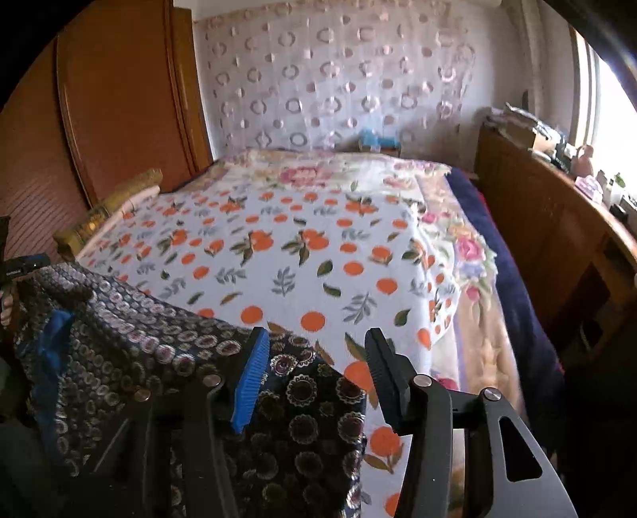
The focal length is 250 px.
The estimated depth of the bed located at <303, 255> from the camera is 28 cm.
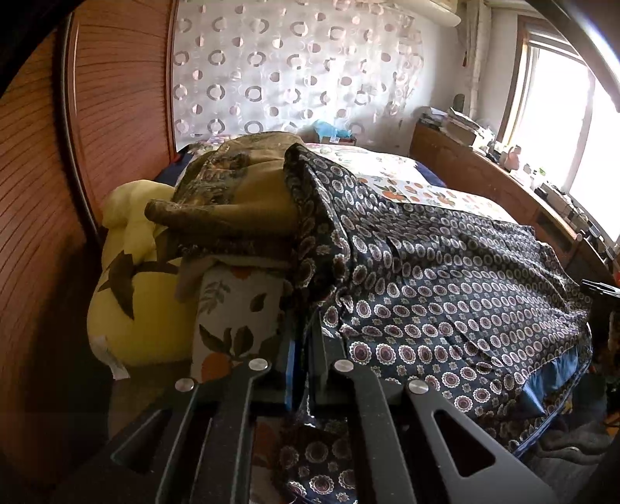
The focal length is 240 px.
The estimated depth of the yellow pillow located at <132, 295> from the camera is 25 cm.
